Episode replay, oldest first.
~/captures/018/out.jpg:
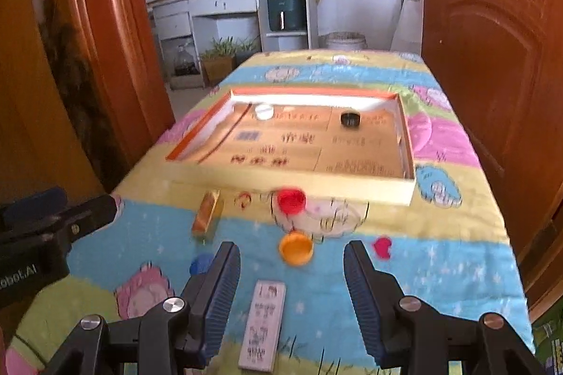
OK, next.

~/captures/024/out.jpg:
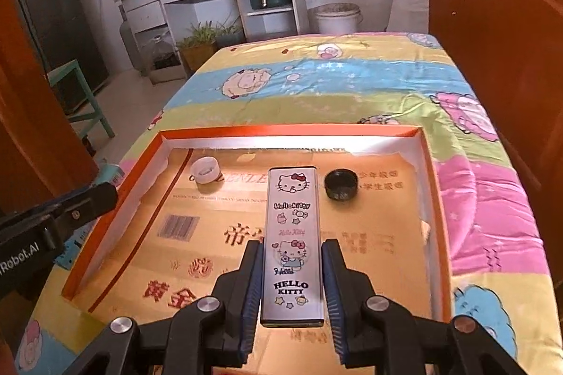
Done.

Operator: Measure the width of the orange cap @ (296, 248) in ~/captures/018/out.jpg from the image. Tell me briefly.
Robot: Around 3.3cm across.
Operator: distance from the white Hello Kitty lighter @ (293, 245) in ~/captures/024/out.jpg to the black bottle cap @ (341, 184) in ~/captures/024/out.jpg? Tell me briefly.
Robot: The distance is about 13.8cm.
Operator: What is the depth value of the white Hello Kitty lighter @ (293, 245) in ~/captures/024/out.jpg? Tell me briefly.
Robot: Roughly 12.0cm.
